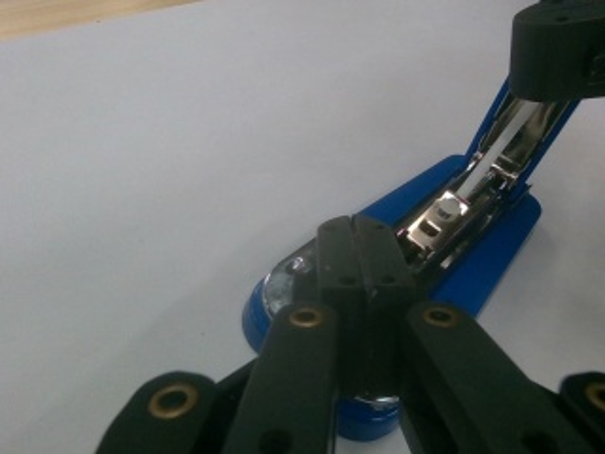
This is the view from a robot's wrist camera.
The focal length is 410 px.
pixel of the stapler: (486, 256)
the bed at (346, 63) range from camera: not in frame
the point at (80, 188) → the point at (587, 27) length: 171 millimeters
